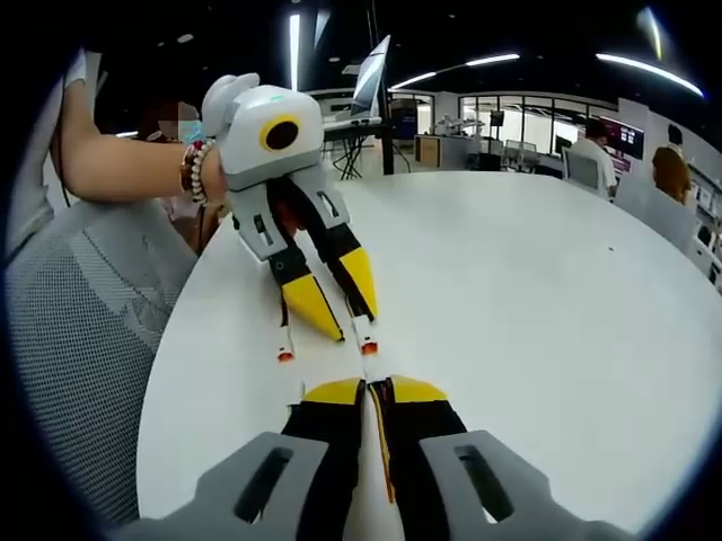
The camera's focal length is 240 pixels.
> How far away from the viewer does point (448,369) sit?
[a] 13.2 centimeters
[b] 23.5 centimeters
[a]
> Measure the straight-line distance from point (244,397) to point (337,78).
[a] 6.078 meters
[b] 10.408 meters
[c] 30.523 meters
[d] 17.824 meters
[a]
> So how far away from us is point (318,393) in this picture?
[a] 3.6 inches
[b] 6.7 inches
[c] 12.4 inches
[a]
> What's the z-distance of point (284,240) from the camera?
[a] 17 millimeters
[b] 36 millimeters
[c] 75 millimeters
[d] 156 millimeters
[d]
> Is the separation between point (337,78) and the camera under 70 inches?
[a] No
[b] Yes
[a]
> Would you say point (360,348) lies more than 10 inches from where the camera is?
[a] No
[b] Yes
[a]
